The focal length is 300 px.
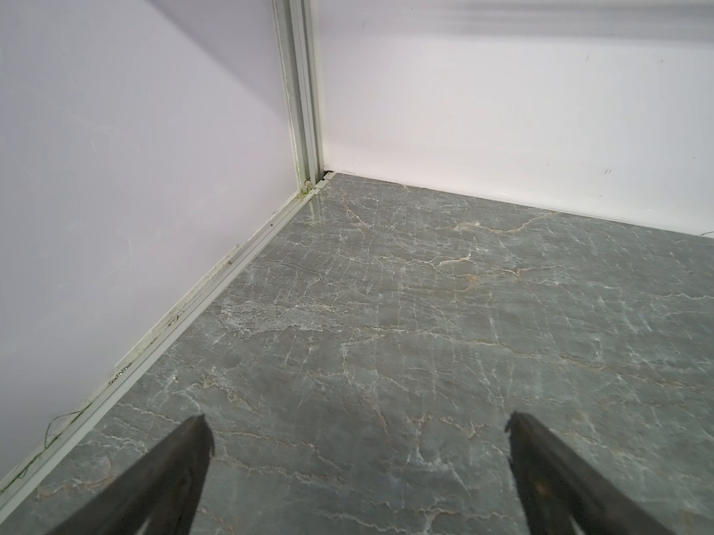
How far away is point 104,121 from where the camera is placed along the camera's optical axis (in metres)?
0.219

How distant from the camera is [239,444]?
0.193m

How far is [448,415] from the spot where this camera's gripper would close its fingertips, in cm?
13.4

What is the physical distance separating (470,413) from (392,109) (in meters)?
0.362

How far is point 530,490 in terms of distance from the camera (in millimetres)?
85

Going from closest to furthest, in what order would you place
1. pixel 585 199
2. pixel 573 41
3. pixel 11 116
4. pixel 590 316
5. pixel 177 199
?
pixel 11 116 → pixel 590 316 → pixel 177 199 → pixel 573 41 → pixel 585 199

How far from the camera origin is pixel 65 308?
22.2 centimetres

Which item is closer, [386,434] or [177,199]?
[386,434]

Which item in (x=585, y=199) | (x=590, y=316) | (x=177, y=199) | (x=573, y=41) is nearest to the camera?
(x=590, y=316)

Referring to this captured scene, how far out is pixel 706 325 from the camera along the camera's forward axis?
252mm

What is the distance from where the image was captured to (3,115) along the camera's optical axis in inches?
6.77

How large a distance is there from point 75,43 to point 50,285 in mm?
154

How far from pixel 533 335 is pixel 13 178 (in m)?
0.377

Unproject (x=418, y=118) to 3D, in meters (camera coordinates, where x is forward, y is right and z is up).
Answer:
(0.407, 0.083, 0.189)

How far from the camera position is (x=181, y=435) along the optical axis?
0.269 ft

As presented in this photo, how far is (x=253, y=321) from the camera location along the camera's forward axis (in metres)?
0.263

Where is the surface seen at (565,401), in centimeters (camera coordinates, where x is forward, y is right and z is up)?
(20.9, 14.2, -8.6)

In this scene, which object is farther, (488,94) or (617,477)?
(488,94)

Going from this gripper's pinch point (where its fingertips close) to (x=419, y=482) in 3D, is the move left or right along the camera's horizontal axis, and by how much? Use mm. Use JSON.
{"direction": "right", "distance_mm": 38}

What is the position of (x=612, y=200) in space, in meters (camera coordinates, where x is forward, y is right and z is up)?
(0.375, 0.315, 0.077)

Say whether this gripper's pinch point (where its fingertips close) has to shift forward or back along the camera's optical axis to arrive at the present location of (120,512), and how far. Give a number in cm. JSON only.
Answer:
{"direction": "back", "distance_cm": 3.3}

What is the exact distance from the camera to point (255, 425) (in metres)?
0.202

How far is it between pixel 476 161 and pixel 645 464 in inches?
13.23

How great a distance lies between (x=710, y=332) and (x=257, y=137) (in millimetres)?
474

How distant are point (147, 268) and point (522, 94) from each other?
438mm

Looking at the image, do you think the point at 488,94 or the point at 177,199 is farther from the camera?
the point at 488,94

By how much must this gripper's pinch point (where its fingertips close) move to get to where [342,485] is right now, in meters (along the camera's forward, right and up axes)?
(0.082, -0.006, -0.069)
